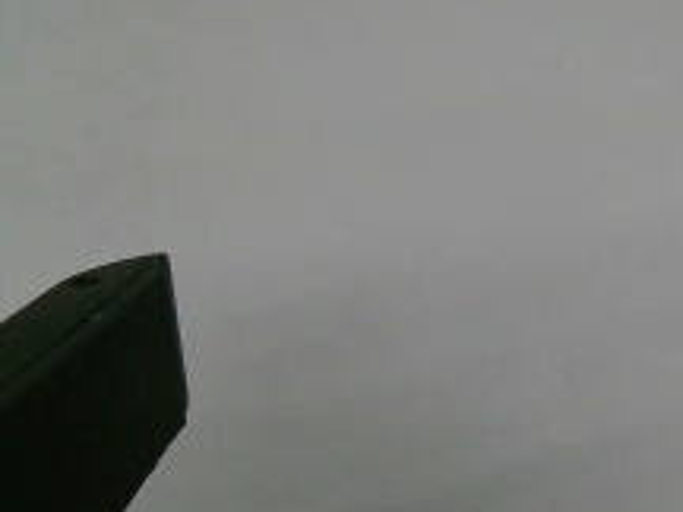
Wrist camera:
> Tell me the distance from the viewpoint to the spot at [441, 225]. Use inches. Answer in a sentence.
The distance between the lens and the spot at [441, 225] is 7.1 in.
> please estimate depth for the spot at [387, 105]
Use inches. Tell me briefly.
The camera depth at the spot at [387, 105] is 7.9 in.
> hey which is further back, the spot at [583, 387] or the spot at [254, 203]
Answer in a sentence.
Comparing the spot at [583, 387] with the spot at [254, 203], the object at greater depth is the spot at [254, 203].
> Tell me the distance from the viewpoint to the spot at [109, 112]. Use inches. Answer in a sentence.
The spot at [109, 112] has a depth from the camera of 7.8 in.
> how far away is the spot at [463, 207] from the camera in this shot
Use inches. Answer in a sentence.
The spot at [463, 207] lies at roughly 7.2 in from the camera.
> Compute the depth of the spot at [23, 162] in camera coordinates. Use inches. Answer in a sentence.
The spot at [23, 162] lies at roughly 7.4 in from the camera.
